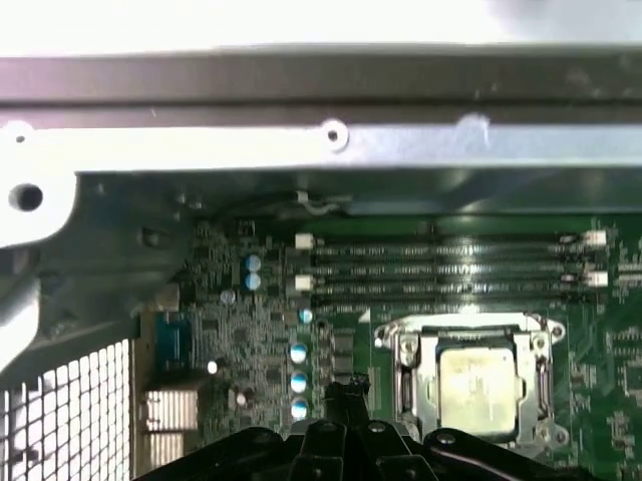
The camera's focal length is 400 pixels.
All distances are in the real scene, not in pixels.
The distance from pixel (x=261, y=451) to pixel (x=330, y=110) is 3.2 inches.
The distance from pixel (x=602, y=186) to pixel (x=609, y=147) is 4.0 inches.
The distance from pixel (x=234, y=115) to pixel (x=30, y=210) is 1.5 inches.
